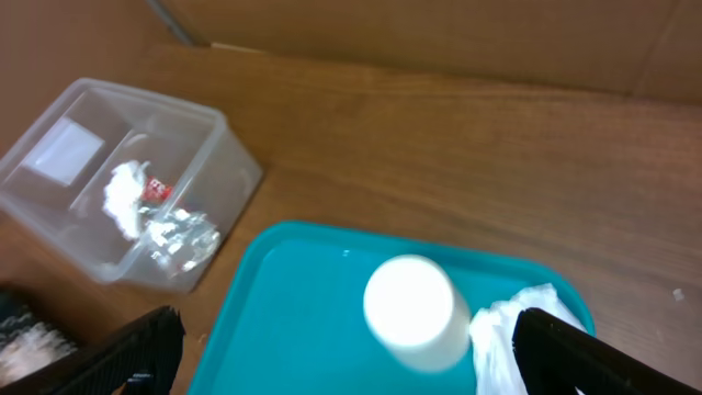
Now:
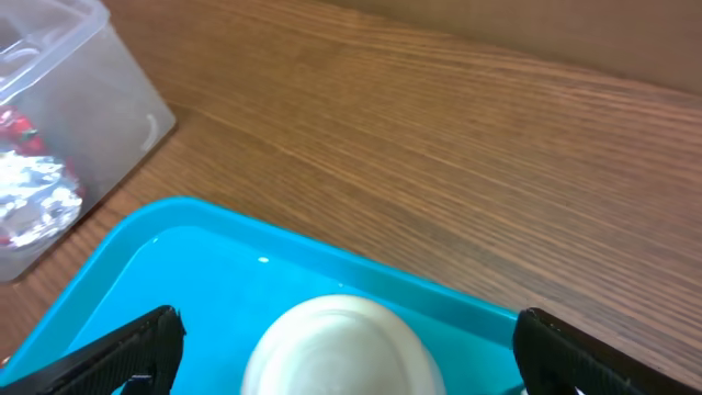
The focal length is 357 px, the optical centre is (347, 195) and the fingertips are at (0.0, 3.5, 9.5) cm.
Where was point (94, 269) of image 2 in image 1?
[243, 274]
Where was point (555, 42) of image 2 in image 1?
[516, 71]
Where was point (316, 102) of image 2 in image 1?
[356, 142]
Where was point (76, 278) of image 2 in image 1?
[235, 278]
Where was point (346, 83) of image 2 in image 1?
[374, 125]
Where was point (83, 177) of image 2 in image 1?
[217, 220]
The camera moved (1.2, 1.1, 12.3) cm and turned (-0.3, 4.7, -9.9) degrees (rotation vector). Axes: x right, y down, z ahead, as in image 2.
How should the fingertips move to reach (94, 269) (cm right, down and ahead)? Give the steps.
Same point in image 1: (243, 274)
Lens distortion: small
Without the rotation = (243, 274) rotated by (0.3, -4.7, 9.9) degrees = (198, 252)
Parallax in x = 198 − 94 = 104 px
Pixels from centre = 198 − 347 = -149 px
Depth = (focal length × move right − pixels from centre × move ahead) ÷ parallax = (357 × 1.2 − (-149) × 12.3) ÷ 104 = (428.4 − (-1832.7)) ÷ 104 = 2261.1 ÷ 104 = 21.7 cm
Right of the camera ≈ -15.6 cm
Down from the camera ≈ 4.5 cm
From the fingertips = (right, down, depth) − fingertips = (-15.6, 4.5, 21.7) − (0.0, 3.5, 9.5) = (-15.6, 1.0, 12.2) cm
Between the fingers? no
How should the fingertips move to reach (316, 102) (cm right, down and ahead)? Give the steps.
Same point in image 1: (356, 142)
Lens distortion: small
Without the rotation = (356, 142) rotated by (0.3, -4.7, 9.9) degrees = (336, 140)
Parallax in y = 140 − 102 = 38 px
Pixels from centre = 140 − 195 = -55 px
Depth = (focal length × move down − pixels from centre × move ahead) ÷ parallax = (357 × 1.1 − (-55) × 12.3) ÷ 38 = (392.7 − (-676.5)) ÷ 38 = 1069.2 ÷ 38 = 28.1 cm
Right of the camera = (x − centre x) × depth ÷ focal length = (316 − 347) × 28.1 ÷ 357 = -2.4 cm
Down from the camera = (y − centre y) × depth ÷ focal length = (102 − 195) × 28.1 ÷ 357 = -7.3 cm
From the fingertips = (right, down, depth) − fingertips = (-2.4, -7.3, 28.1) − (0.0, 3.5, 9.5) = (-2.4, -10.8, 18.6) cm
Between the fingers? no
